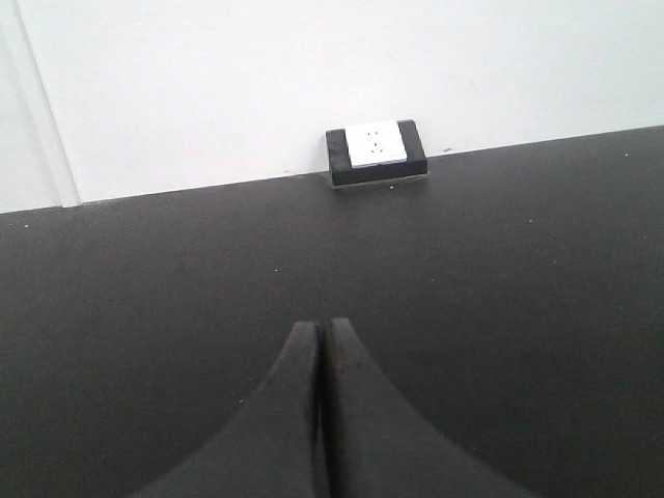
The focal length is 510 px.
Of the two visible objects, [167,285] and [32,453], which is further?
[167,285]

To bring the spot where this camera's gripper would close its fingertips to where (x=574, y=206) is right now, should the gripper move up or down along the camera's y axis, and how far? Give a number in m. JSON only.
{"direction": "up", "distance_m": 0.049}

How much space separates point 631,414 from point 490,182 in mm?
448

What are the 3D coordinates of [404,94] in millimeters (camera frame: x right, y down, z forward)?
(134, -207, 824)

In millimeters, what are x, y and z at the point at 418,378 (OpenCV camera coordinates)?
(69, 109, 361)

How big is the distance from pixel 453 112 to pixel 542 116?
149 mm

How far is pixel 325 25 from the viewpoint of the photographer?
772mm

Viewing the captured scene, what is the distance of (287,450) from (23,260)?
0.688 meters

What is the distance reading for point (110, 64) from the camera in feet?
2.535

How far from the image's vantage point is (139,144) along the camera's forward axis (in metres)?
0.824

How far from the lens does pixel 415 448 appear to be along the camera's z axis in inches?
2.68

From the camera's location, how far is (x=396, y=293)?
0.471 meters

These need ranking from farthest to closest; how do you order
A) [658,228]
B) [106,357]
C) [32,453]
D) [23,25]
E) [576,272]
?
1. [23,25]
2. [658,228]
3. [576,272]
4. [106,357]
5. [32,453]

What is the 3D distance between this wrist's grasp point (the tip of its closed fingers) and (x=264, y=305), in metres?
0.365

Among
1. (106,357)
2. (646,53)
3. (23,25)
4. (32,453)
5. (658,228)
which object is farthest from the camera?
(646,53)

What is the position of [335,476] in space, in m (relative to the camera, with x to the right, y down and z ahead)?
(0.003, 0.047, 0.096)

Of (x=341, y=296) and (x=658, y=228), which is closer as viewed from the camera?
(x=341, y=296)

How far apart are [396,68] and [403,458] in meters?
0.796

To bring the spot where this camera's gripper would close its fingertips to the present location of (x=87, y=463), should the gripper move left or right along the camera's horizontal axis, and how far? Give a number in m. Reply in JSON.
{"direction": "left", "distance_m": 0.148}

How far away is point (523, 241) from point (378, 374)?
19.43 inches

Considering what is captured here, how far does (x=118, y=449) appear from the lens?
33.3cm

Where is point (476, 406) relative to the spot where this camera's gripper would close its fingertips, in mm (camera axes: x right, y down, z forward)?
(100, 88, 210)

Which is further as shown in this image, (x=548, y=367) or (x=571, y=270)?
(x=571, y=270)

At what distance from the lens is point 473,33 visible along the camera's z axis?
792 mm

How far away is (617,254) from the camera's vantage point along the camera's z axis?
49.0 centimetres

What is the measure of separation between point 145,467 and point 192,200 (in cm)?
51.7

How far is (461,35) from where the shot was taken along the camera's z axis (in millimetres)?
792
